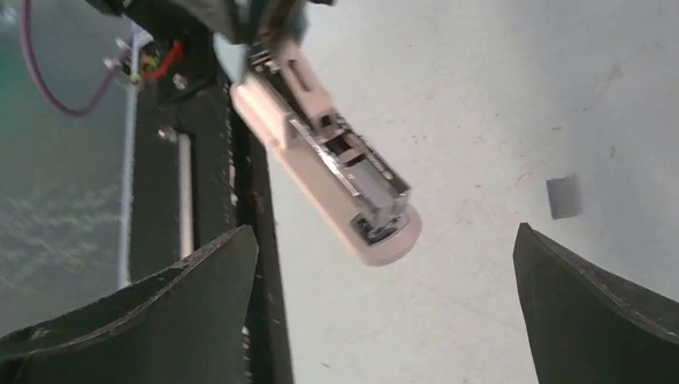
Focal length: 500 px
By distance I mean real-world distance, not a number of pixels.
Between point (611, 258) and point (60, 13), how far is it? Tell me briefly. Estimated: 768 mm.
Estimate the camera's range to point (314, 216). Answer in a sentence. Point (314, 216) sits about 380 mm away.
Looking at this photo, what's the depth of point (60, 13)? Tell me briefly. 726 mm or so.
